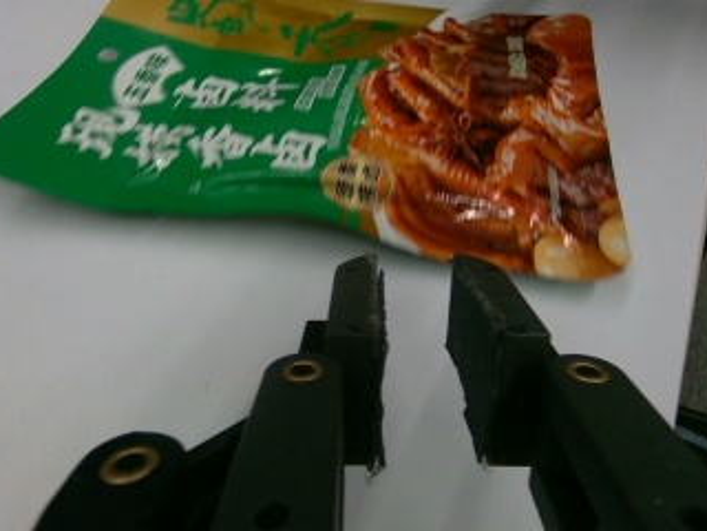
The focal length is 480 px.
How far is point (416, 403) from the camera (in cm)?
14.0
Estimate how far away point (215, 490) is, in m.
0.065
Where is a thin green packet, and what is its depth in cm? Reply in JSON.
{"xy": [365, 116], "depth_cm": 19.3}
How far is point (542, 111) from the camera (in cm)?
19.5
